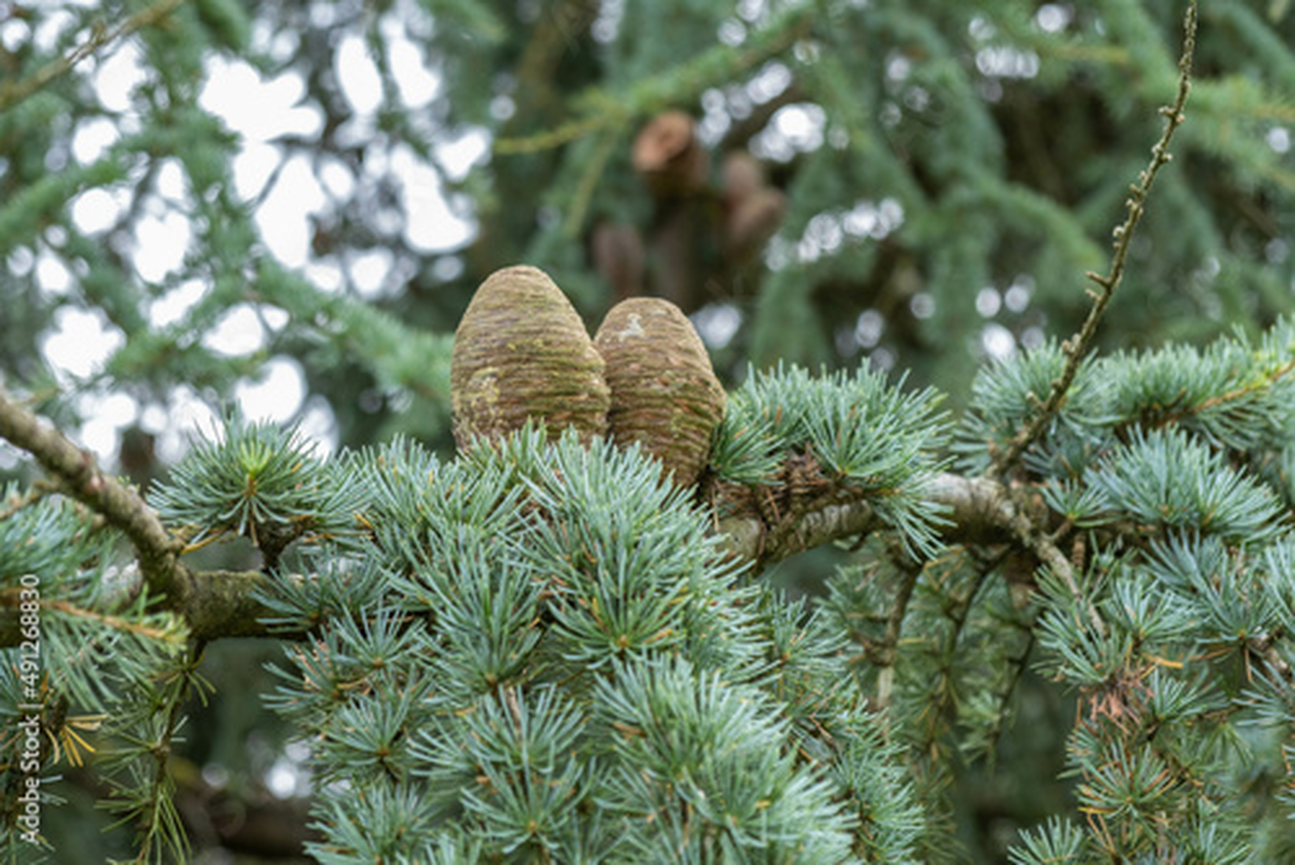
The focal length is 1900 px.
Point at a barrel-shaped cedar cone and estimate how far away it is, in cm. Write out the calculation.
Pixel: (661, 384)
Edge pixels: (633, 299), (692, 483)
Apparent span = √((692 - 633)² + (483 - 299)²) = 193 px
Actual span ≈ 7.2 cm
Distance from the camera = focal length · actual span / apparent span = 1900 · 7.2 / 193 = 70.9 cm
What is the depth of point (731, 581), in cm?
64.1
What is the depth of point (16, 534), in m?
0.572
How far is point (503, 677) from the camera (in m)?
0.605
